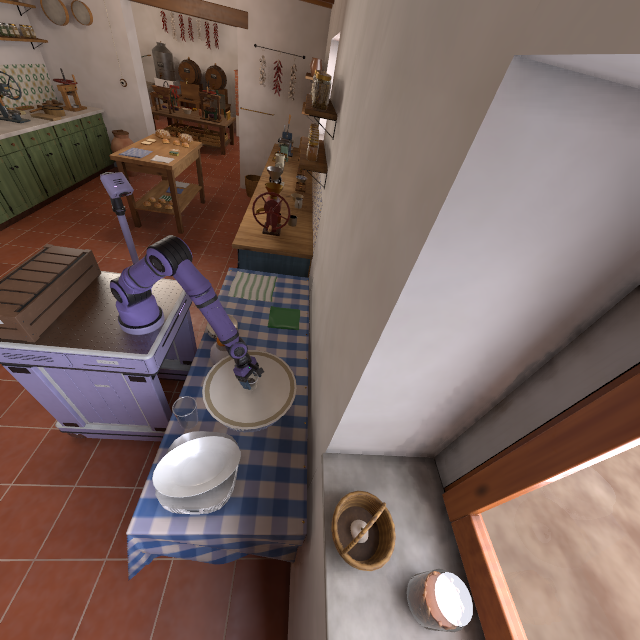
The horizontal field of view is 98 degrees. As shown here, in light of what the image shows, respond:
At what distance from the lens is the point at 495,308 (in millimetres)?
505

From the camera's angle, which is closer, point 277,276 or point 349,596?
point 349,596

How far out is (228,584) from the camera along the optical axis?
4.681 ft

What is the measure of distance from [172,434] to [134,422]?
2.306 feet

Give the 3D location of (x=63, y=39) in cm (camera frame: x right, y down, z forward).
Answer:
(-357.9, -391.3, 385.9)

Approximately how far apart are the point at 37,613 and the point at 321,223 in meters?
2.471

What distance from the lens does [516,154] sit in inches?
13.10

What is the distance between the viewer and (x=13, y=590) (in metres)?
1.290

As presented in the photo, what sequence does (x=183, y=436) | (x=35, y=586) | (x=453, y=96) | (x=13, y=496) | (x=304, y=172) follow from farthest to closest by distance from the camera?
(x=304, y=172)
(x=13, y=496)
(x=35, y=586)
(x=183, y=436)
(x=453, y=96)

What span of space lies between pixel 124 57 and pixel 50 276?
188.48 inches

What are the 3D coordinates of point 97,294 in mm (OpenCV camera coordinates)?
(-1152, -132, 1432)

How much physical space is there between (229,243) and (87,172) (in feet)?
8.732

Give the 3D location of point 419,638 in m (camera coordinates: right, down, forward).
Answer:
(0.240, 0.768, 0.667)

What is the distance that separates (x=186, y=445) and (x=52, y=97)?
20.039 ft

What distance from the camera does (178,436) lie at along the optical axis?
1185 mm

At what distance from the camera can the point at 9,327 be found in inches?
43.84

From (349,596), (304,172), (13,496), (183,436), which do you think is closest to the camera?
(349,596)

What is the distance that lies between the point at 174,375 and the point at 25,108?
4545mm

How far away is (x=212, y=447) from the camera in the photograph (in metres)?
1.095

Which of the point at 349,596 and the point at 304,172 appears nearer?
the point at 349,596

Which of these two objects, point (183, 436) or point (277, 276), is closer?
point (183, 436)

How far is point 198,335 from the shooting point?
2.554 meters

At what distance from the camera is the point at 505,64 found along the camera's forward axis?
11.15 inches
